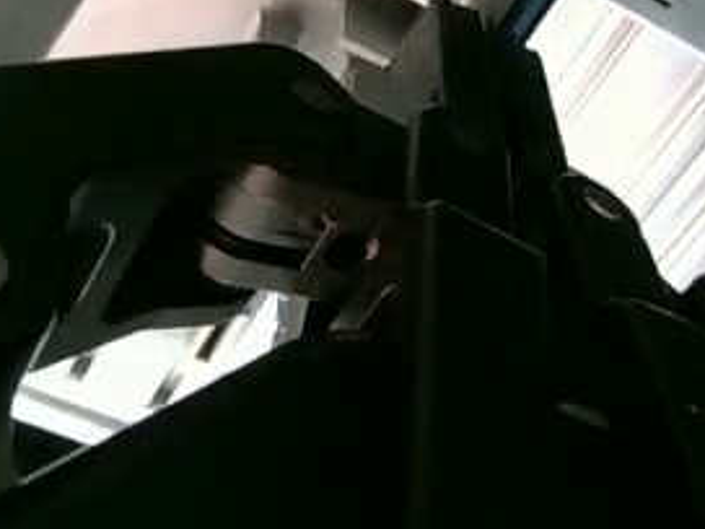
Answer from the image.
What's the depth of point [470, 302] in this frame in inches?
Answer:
The distance between the camera and point [470, 302] comes out to 3.6 in.
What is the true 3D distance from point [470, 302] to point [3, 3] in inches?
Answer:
Measured point to point, point [470, 302] and point [3, 3] are 9.6 in apart.
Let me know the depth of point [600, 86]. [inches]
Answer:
From the look of it, point [600, 86] is 15.2 in from the camera.
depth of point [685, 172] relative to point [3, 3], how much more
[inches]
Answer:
How much farther point [685, 172] is than point [3, 3] from the camera: 4.5 in.
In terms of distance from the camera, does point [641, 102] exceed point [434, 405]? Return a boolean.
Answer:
True
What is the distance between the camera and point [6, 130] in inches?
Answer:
In camera coordinates, point [6, 130] has a depth of 3.6 in.
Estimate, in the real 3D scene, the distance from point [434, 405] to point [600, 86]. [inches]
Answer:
The actual distance between point [434, 405] and point [600, 86] is close to 12.9 in.
